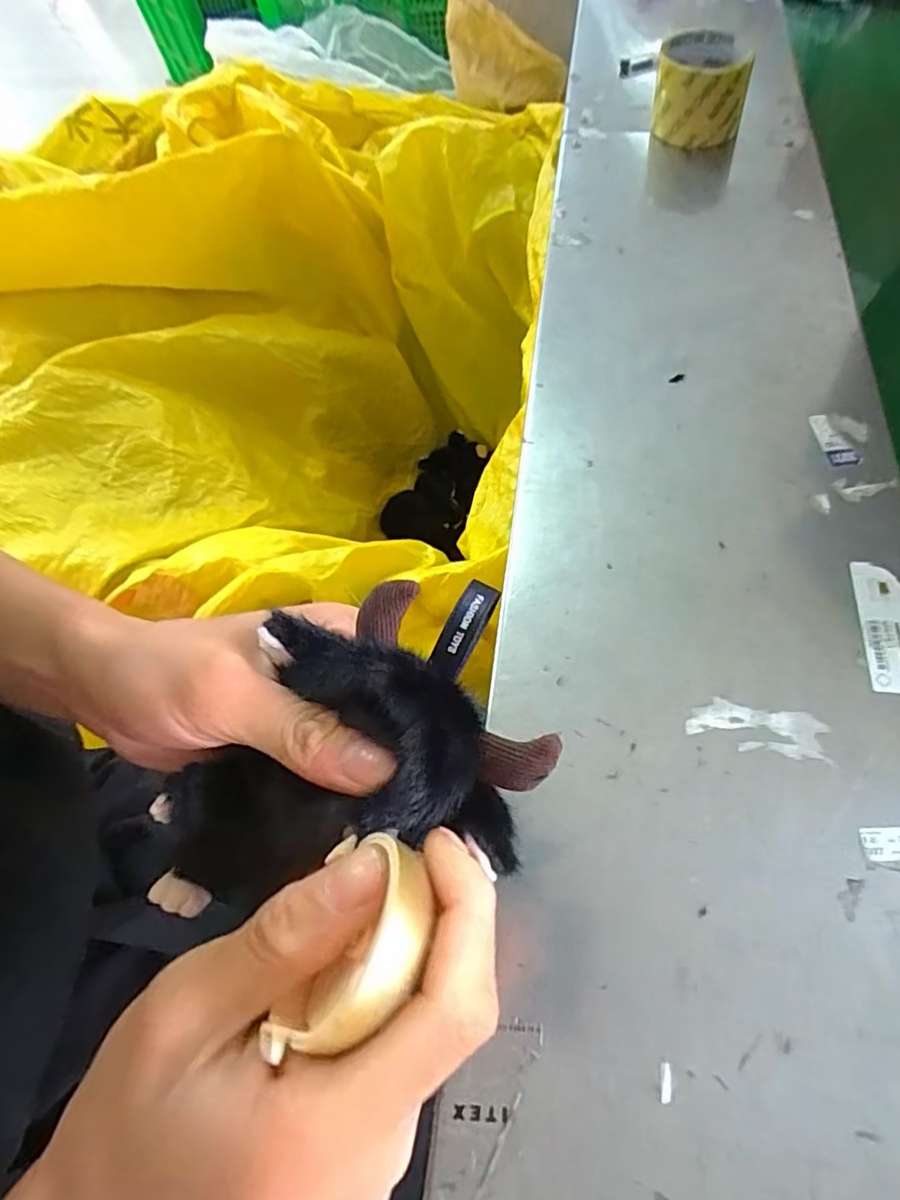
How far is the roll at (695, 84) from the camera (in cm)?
55.6
